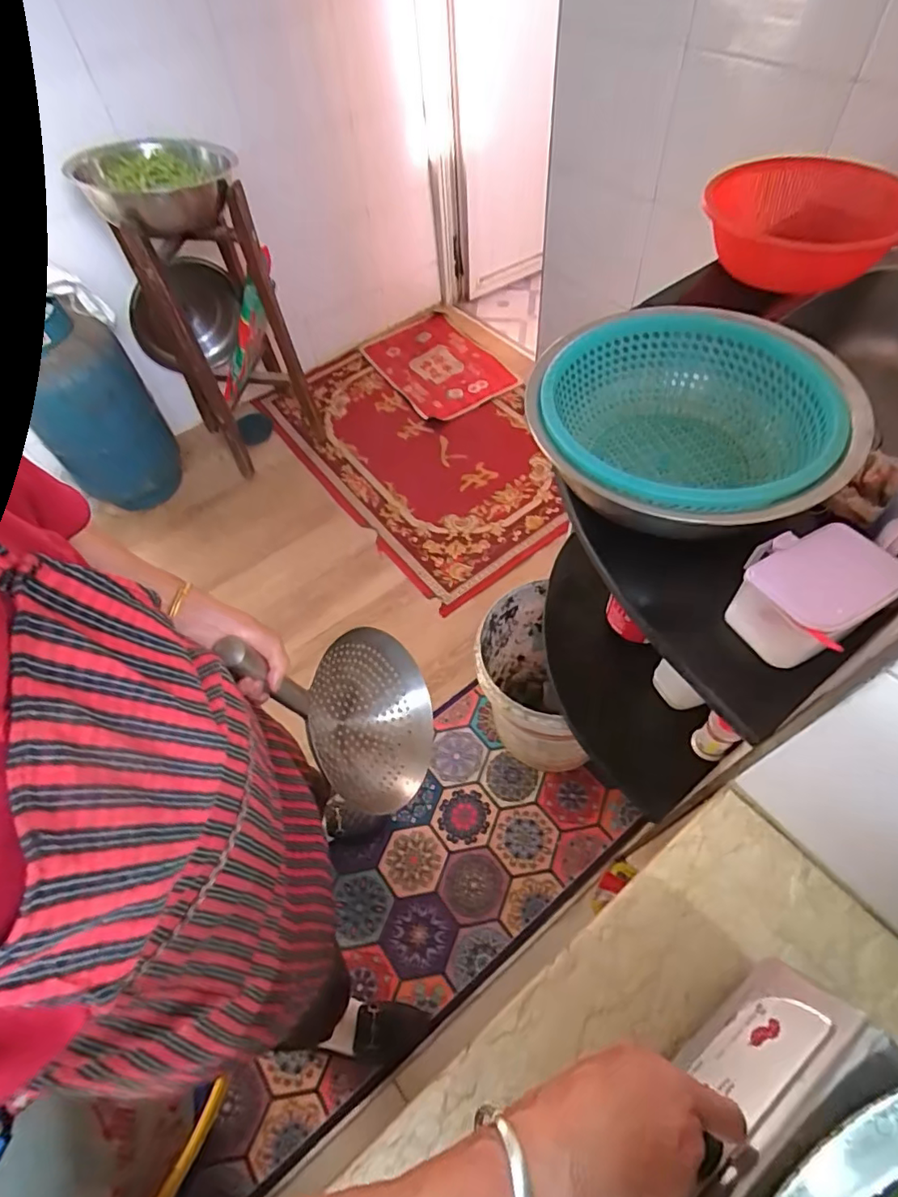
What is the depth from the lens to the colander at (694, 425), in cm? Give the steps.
Edge pixels: (537, 411), (851, 411)
Real size across the view ≈ 35.8 cm
Apparent size = 851 − 537 = 314 px
Focal length ≈ 550 px
Depth = focal length × real size / apparent size = 550 × 35.8 / 314 = 62.7 cm
